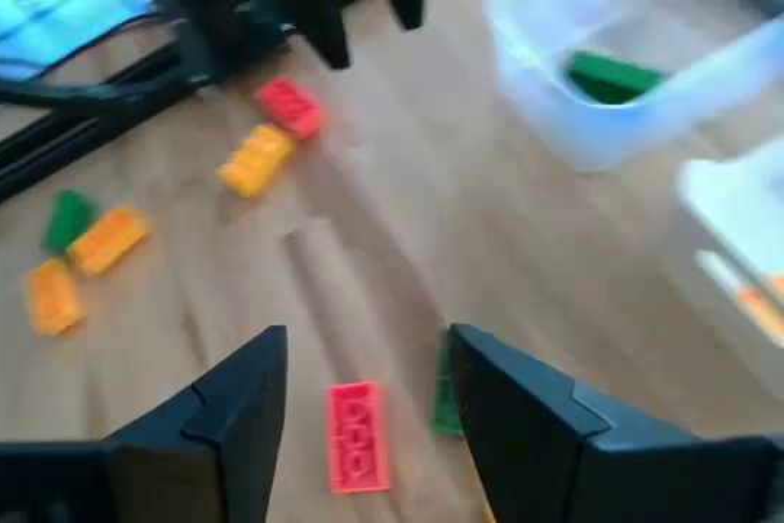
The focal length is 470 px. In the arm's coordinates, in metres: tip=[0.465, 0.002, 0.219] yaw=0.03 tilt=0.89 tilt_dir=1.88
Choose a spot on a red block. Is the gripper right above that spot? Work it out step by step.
Red block: at (354, 435)
Going straight down, the gripper lands at: (459, 449)
Gap right in the image ~ -0.063 m
Gap up in the image ~ 0.009 m
Image right, in the arm's axes = (cos(yaw), sin(yaw)) = (cos(0.03), sin(0.03)) = (1.000, 0.030)
Image up, in the arm's axes = (-sin(yaw), cos(yaw)) = (-0.030, 1.000)
Move = gap right * image right + gap up * image up = -0.063 * (1.000, 0.030) + 0.009 * (-0.030, 1.000) = (-0.063, 0.007) m
Target = tip + move = (0.465, 0.002) + (-0.063, 0.007) = (0.402, 0.009) m
Length of the move = sqrt((-0.063)**2 + 0.007**2) = 0.063 m
Lined up (within 0.02 m)? 0.063 >= 0.02, so no
